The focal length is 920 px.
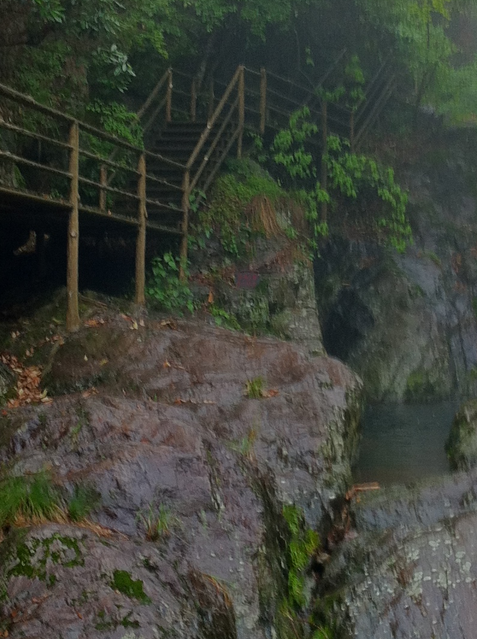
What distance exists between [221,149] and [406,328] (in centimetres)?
501

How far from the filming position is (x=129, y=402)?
6879mm

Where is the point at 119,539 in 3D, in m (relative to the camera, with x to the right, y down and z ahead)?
(-0.65, 1.21, 5.27)

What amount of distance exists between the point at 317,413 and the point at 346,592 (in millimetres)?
2070

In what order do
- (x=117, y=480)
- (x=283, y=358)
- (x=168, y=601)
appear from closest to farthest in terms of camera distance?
(x=168, y=601) → (x=117, y=480) → (x=283, y=358)

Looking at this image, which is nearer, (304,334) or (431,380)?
(304,334)

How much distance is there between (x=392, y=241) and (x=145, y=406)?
11.8 metres

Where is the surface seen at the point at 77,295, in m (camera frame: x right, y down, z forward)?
(-1.74, -0.28, 10.14)

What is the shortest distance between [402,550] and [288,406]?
1.98 m

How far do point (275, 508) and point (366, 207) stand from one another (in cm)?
1227

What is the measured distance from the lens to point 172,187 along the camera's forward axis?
12770mm

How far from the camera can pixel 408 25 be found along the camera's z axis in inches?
686

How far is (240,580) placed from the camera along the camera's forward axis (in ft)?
18.9

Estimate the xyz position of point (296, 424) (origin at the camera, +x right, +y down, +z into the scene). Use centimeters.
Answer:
(50, 88, 785)

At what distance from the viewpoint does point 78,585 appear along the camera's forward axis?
4557mm

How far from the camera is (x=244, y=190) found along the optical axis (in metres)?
14.9

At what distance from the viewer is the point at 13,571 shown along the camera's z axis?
185 inches

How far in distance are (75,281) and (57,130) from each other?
3.03 m

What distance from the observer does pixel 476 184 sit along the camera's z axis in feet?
62.9

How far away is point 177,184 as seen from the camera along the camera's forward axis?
13113mm

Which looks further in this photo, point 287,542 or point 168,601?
point 287,542

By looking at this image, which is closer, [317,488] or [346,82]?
[317,488]

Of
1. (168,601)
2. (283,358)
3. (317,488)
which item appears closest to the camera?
(168,601)
